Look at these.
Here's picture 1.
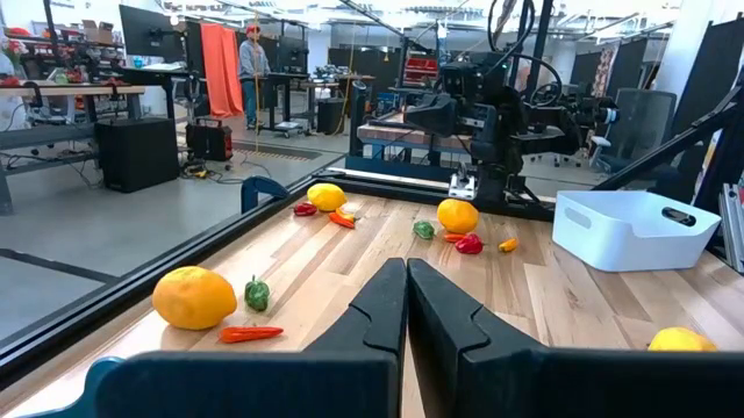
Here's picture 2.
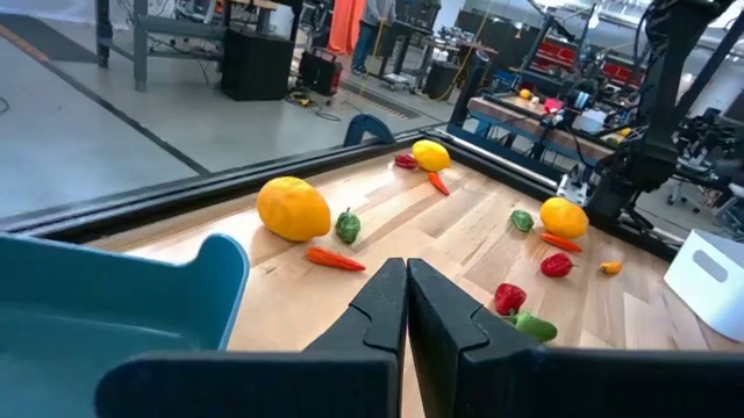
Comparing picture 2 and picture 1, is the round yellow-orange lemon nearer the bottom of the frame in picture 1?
Yes.
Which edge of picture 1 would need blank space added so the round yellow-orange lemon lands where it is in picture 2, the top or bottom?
Bottom.
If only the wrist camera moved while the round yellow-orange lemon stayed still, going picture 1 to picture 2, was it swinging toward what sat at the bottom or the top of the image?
The bottom.
